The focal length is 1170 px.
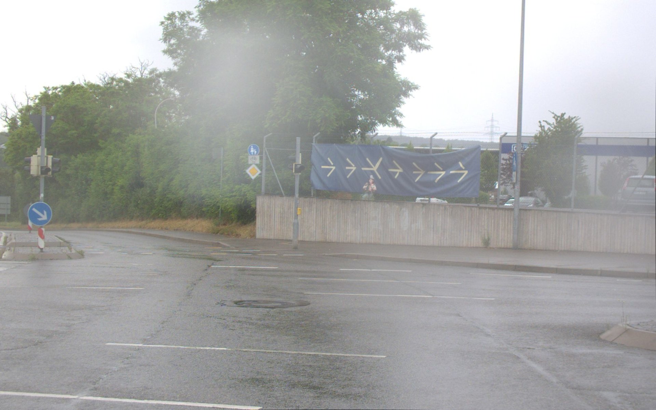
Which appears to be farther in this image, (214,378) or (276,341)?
(276,341)

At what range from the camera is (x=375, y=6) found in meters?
42.2

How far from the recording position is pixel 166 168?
220ft

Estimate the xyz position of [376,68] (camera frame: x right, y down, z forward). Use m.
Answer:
(1.76, -4.56, 40.73)

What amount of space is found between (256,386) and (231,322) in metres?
4.85

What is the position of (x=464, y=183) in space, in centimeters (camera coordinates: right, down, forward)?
(405, -50, 3410)

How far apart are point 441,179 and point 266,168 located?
829 cm

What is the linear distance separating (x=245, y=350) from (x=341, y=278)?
10.5m

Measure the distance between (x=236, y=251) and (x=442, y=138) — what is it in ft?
23.8

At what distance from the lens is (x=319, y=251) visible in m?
32.4

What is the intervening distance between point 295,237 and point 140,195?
35.6 m

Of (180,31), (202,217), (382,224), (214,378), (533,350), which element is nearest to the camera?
(214,378)

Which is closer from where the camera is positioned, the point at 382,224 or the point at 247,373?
the point at 247,373

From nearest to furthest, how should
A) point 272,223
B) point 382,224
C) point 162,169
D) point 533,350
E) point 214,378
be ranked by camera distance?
point 214,378 → point 533,350 → point 382,224 → point 272,223 → point 162,169

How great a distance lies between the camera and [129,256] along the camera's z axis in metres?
29.6

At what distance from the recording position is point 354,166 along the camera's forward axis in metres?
37.4

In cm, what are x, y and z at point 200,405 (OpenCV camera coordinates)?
(-93, 151, 870)

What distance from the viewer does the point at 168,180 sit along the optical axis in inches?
2613

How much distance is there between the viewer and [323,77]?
43.2 metres

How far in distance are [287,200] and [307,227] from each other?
16.8 feet

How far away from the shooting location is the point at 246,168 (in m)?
45.9

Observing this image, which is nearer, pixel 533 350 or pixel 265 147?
pixel 533 350

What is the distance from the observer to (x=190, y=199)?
6201 centimetres
